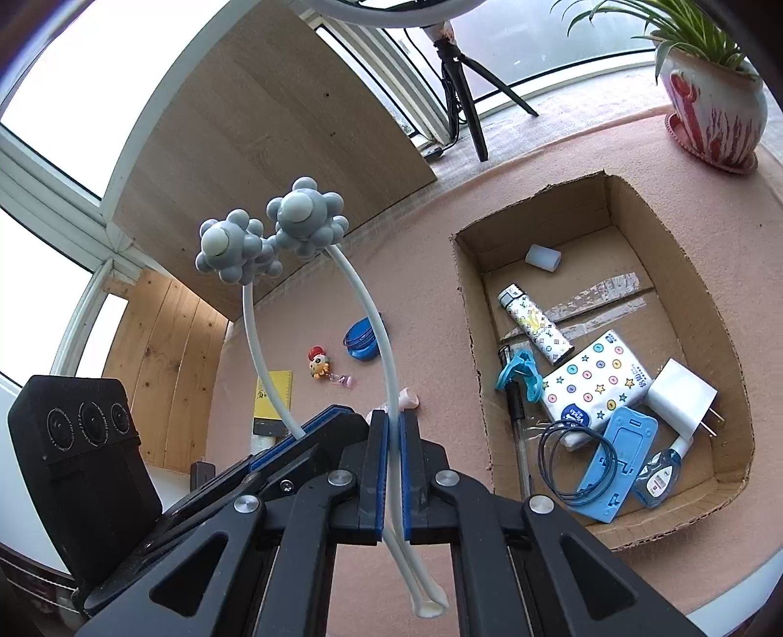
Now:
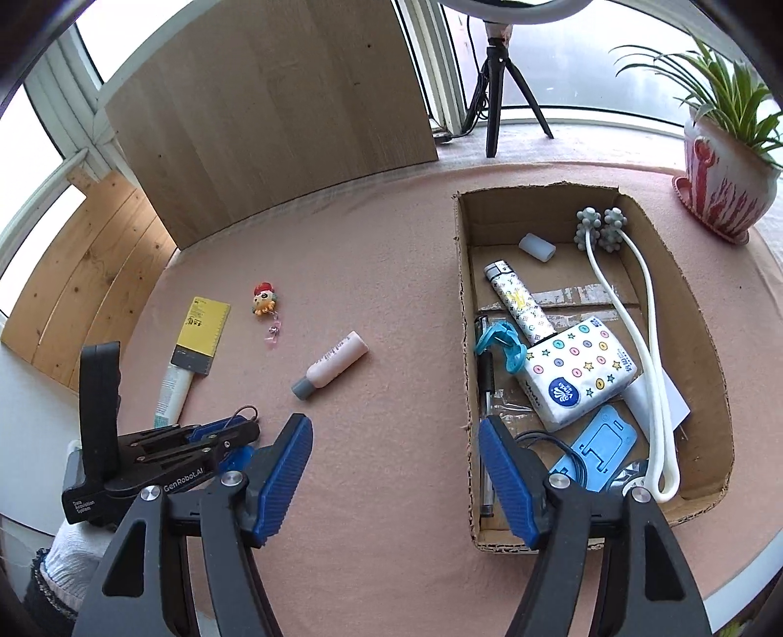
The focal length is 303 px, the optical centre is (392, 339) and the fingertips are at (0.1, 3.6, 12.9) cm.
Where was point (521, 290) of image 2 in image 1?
[534, 311]
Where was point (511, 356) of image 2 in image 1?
[530, 386]
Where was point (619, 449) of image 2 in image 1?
[641, 446]
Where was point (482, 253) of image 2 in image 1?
[495, 277]
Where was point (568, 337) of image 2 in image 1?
[582, 360]
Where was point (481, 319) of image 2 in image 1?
[503, 350]
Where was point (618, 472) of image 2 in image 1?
[642, 468]
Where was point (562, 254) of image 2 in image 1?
[570, 254]
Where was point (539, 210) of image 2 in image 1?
[535, 219]
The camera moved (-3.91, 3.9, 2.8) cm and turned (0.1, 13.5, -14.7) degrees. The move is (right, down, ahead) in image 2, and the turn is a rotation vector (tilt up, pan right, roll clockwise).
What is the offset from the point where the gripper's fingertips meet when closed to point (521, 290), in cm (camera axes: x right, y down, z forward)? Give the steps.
Same point in image 1: (534, 311)
Lens distortion: small
With the camera's turn undone = (534, 311) rotated by (-0.1, -13.5, 14.7) degrees = (457, 339)
Disparity in x = 457 - 521 = -64 px
Pixels from centre = 457 - 392 = 65 px
Depth = (focal length · move right - pixels from centre · move ahead) / disparity = (303 · (-3.91) - 65 · 2.8) / (-64) = (-1184.73 - 182) / (-64) = -1366.73 / (-64) = 21.4 cm
Right of the camera ≈ 9.9 cm
Down from the camera ≈ -3.7 cm
From the fingertips = (right, down, depth) - fingertips = (9.9, -3.7, 21.4) - (0.1, 3.6, 12.9) = (9.8, -7.3, 8.5) cm
Would closing now pinch that exact spot? no
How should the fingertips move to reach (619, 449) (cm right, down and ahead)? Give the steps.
Same point in image 1: (641, 446)
Lens distortion: large, but it mostly cancels out here
With the camera's turn undone = (641, 446) rotated by (-0.1, -13.5, 14.7) degrees = (511, 476)
Disparity in x = 511 - 619 = -108 px
Pixels from centre = 511 - 392 = 119 px
Depth = (focal length · move right - pixels from centre · move ahead) / disparity = (303 · (-3.91) - 119 · 2.8) / (-108) = (-1184.73 - 333.2) / (-108) = -1517.93 / (-108) = 14.1 cm
Right of the camera ≈ 14.3 cm
Down from the camera ≈ 6.9 cm
From the fingertips = (right, down, depth) - fingertips = (14.3, 6.9, 14.1) - (0.1, 3.6, 12.9) = (14.2, 3.3, 1.2) cm
Would closing now pinch that exact spot? no
